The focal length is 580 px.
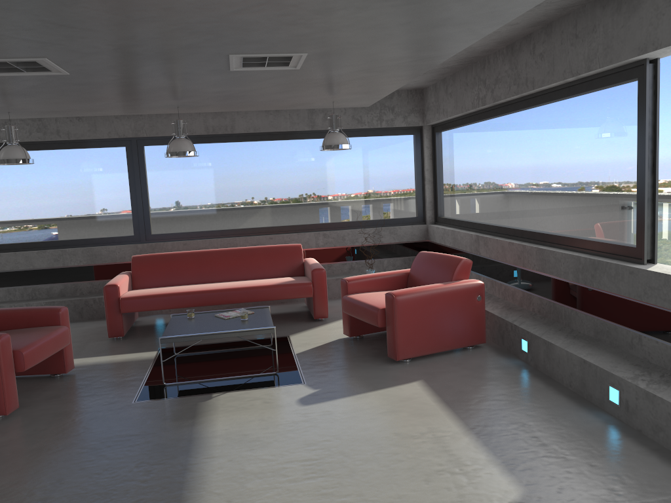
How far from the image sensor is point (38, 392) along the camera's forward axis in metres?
5.11

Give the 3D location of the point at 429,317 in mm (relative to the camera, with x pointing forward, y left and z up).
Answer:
(5411, -876, -619)

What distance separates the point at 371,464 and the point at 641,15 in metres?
3.51

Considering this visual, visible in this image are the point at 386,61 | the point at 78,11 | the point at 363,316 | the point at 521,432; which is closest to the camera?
the point at 78,11

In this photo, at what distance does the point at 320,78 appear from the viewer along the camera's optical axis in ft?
17.3

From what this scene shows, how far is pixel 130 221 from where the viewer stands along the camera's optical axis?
833cm

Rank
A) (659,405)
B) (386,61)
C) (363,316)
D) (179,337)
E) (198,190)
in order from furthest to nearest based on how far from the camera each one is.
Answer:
(198,190) > (363,316) > (179,337) > (386,61) > (659,405)

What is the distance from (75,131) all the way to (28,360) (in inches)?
167

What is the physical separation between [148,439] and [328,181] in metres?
5.41

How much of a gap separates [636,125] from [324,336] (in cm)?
368

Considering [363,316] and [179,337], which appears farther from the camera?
[363,316]

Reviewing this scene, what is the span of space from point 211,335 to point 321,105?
3.37 m

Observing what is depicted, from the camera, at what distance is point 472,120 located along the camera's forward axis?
730 cm

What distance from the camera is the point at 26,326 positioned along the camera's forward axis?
5.43 m

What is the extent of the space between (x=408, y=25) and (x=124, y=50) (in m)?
1.86

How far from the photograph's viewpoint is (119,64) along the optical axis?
426cm

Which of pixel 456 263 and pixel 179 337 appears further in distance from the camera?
pixel 456 263

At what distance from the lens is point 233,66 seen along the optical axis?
178 inches

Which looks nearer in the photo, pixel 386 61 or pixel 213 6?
pixel 213 6

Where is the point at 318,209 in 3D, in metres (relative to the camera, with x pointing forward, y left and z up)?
(8.76, 0.25, 0.64)

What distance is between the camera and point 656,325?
4.08 meters

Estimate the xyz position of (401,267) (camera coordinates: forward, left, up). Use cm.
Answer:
(892, -101, -25)

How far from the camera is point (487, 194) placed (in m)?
7.14
